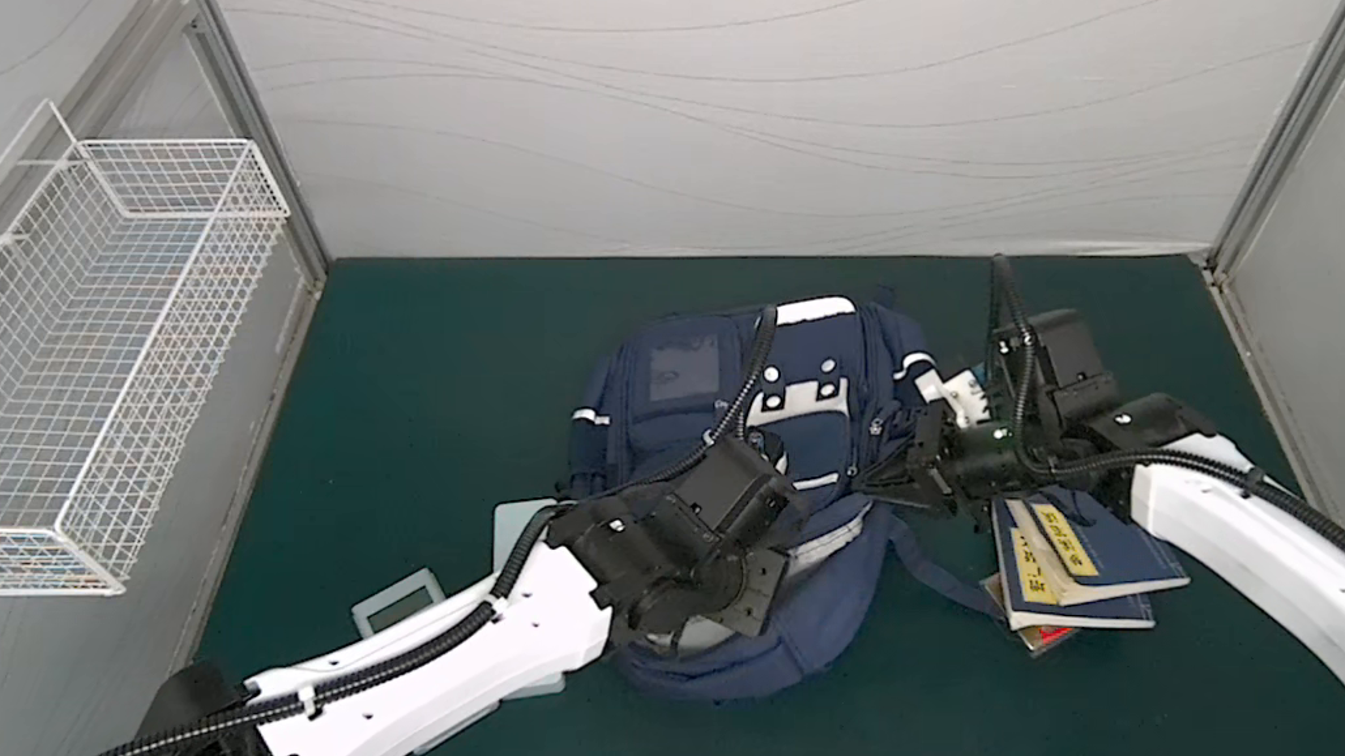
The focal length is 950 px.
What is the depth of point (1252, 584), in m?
0.54
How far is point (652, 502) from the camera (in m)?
0.62
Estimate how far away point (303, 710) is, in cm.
43.3
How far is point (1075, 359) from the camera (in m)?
0.68
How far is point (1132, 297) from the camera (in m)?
1.22
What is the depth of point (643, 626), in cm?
55.7
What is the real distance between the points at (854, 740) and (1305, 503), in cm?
57.1
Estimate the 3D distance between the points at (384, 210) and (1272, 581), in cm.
104.4
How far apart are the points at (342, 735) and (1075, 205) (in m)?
1.05
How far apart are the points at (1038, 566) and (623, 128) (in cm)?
65.2
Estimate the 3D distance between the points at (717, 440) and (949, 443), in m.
0.21
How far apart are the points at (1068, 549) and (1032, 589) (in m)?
0.05
